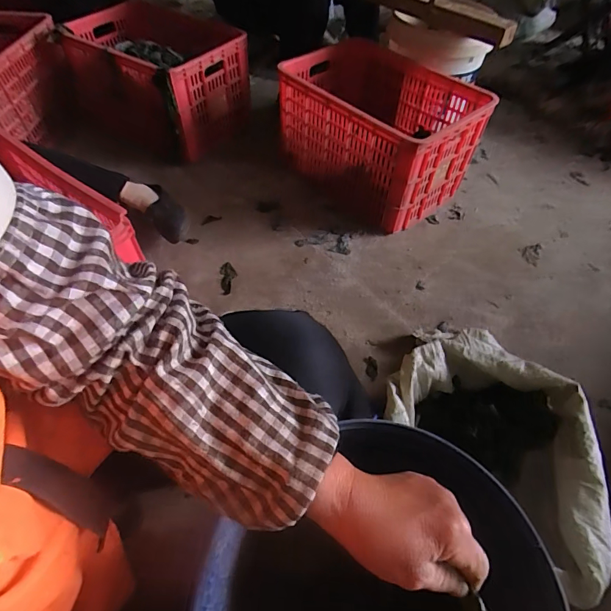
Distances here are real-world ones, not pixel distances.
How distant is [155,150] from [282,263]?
613mm

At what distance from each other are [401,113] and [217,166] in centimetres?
64.1

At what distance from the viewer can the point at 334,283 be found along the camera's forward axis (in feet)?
3.38

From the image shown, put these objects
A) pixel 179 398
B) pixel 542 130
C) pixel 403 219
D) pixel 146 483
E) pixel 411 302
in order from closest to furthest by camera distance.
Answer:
pixel 179 398 → pixel 146 483 → pixel 411 302 → pixel 403 219 → pixel 542 130

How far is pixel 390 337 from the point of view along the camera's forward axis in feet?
3.07

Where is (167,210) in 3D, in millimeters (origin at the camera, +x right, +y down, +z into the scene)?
(-377, -260, 1070)

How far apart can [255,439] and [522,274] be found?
3.407ft

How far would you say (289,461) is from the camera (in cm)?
25.1

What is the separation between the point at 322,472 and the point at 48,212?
0.22 m

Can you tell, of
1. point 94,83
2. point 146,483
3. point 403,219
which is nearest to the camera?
point 146,483

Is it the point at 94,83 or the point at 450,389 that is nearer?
the point at 450,389

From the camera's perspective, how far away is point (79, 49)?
3.980ft

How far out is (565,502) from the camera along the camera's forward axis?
560 millimetres

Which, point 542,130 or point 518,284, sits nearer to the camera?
point 518,284

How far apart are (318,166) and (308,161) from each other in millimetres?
42

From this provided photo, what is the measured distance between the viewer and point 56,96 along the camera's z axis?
128.0 centimetres

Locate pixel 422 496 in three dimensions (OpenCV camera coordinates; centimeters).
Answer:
(8.0, 13.1, 26.7)

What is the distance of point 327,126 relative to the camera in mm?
1094

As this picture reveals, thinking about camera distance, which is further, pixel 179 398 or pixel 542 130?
pixel 542 130

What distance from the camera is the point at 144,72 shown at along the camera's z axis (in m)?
1.15

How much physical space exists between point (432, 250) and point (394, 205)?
17.5cm

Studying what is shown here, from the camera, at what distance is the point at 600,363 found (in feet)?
2.96

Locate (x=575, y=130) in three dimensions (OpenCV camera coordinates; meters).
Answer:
(1.040, -0.672, 1.502)
